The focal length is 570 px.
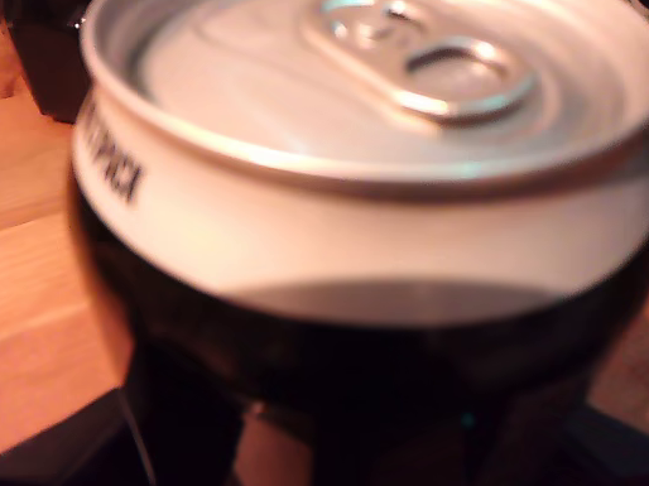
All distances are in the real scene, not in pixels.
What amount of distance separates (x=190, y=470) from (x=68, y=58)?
0.207m

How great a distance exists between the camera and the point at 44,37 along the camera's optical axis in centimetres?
21.4

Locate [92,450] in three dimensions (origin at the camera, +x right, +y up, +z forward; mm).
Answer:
(-21, -19, 52)

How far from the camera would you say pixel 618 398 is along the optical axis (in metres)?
0.158

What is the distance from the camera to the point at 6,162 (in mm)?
224

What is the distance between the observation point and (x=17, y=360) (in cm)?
15.8

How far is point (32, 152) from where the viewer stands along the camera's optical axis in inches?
9.03

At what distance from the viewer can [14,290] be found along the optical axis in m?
0.176

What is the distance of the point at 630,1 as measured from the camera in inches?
10.65

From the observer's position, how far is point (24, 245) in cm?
19.0

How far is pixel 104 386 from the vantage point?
0.152 m

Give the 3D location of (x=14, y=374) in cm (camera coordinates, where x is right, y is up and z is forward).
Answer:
(-8.4, -3.6, 15.4)

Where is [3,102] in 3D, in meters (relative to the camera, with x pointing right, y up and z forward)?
(-0.145, 0.063, 0.255)
